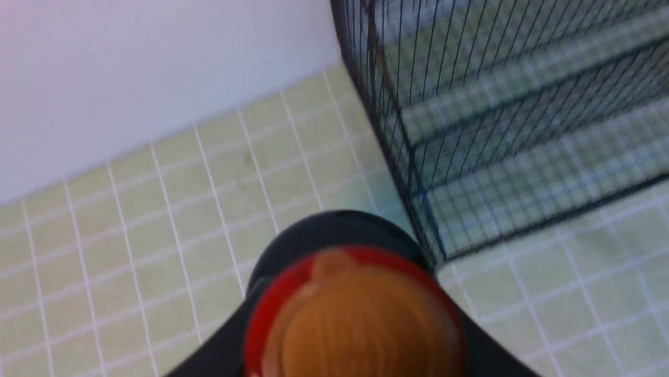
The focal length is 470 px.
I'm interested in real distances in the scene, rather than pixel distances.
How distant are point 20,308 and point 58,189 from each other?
124 millimetres

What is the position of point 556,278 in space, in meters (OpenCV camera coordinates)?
(0.194, 0.074, 0.419)

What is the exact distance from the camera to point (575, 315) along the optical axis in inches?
16.12

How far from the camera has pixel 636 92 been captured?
0.45 m

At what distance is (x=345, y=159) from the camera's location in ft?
1.54

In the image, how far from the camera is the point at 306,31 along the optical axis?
1.409ft

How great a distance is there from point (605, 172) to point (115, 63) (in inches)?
17.06

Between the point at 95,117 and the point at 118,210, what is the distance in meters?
0.10

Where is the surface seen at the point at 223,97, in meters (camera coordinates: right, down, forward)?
(-0.113, -0.097, 0.474)

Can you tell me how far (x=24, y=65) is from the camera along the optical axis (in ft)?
1.11

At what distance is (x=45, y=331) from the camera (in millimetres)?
460

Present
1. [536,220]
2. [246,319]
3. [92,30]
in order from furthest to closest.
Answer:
[536,220]
[92,30]
[246,319]

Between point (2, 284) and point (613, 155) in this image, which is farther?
point (2, 284)

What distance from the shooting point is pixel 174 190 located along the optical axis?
0.48 m

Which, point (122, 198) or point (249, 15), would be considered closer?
point (249, 15)

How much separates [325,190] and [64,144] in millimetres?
248

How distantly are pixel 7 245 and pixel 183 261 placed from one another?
192 mm

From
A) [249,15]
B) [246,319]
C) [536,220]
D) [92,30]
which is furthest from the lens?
[536,220]

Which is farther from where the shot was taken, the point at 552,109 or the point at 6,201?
the point at 6,201

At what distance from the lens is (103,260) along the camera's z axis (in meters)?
0.47

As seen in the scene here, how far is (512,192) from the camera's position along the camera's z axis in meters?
0.44

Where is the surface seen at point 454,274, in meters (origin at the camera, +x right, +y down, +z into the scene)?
(0.107, 0.072, 0.429)

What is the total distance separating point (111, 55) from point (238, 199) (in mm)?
173
